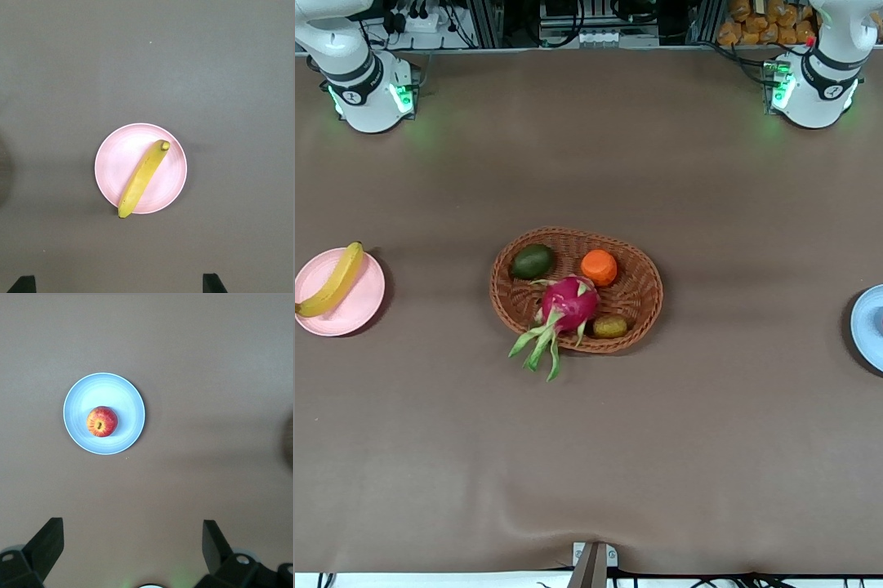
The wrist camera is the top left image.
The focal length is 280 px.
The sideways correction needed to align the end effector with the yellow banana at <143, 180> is 2.4cm to the right.
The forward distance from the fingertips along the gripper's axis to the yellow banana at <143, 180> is 42.0cm.
